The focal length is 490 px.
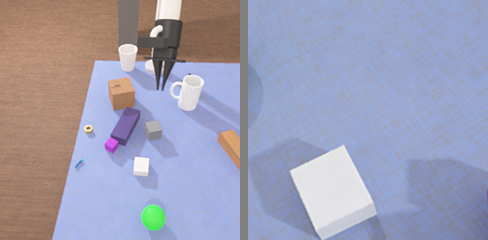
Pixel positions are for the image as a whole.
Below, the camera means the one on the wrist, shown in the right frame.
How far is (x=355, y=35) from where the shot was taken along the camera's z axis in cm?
40.0

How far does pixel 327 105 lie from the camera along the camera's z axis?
1.216 feet

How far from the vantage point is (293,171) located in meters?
0.320

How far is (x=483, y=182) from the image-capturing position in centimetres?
33.0
